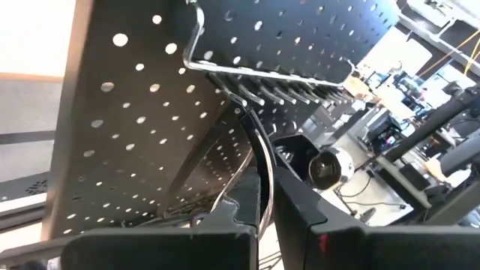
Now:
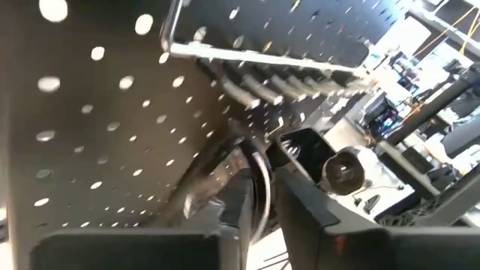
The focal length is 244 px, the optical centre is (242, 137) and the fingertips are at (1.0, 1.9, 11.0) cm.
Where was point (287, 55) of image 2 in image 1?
[276, 72]
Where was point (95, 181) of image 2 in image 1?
[121, 166]
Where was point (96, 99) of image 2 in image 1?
[133, 99]
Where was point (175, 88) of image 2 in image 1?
[187, 93]
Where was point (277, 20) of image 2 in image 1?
[267, 44]
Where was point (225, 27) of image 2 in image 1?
[227, 50]
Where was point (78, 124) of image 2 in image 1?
[118, 117]
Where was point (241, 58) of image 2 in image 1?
[239, 72]
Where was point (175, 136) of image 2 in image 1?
[185, 132]
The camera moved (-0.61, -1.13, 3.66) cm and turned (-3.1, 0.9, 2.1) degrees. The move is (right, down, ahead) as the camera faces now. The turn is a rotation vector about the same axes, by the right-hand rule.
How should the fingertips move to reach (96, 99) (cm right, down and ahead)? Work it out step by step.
Same point in image 1: (133, 99)
Lens distortion: small
Without the rotation = (133, 99) rotated by (3.1, -0.9, -2.1) degrees = (126, 89)
Shift in x = 126 − 96 = 30 px
Pixels from centre = 126 − 242 = -116 px
Depth = (focal length × move right − pixels from centre × move ahead) ÷ shift = (244 × (-0.61) − (-116) × 3.66) ÷ 30 = (-148.84 − (-424.56)) ÷ 30 = 275.72 ÷ 30 = 9.2 cm
Right of the camera = (x − centre x) × depth ÷ focal length = (96 − 242) × 9.2 ÷ 244 = -5.5 cm
Down from the camera = (y − centre y) × depth ÷ focal length = (99 − 137) × 9.2 ÷ 244 = -1.4 cm
Offset = (right, down, depth) − fingertips = (-5.5, -1.4, 9.2) − (1.0, 1.9, 11.0) = (-6.5, -3.3, -1.8) cm
Between the fingers? no
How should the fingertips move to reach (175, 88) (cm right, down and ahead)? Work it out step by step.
Same point in image 1: (187, 93)
Lens distortion: small
Without the rotation = (187, 93) rotated by (3.1, -0.9, -2.1) degrees = (180, 81)
Shift in y = 81 − 88 = -7 px, too small to triangulate
Depth by eye ≈ 11.7 cm
Right of the camera = (x − centre x) × depth ÷ focal length = (175 − 242) × 11.7 ÷ 244 = -3.2 cm
Down from the camera = (y − centre y) × depth ÷ focal length = (88 − 137) × 11.7 ÷ 244 = -2.3 cm
Offset = (right, down, depth) − fingertips = (-3.2, -2.3, 11.7) − (1.0, 1.9, 11.0) = (-4.2, -4.2, 0.7) cm
Between the fingers? no
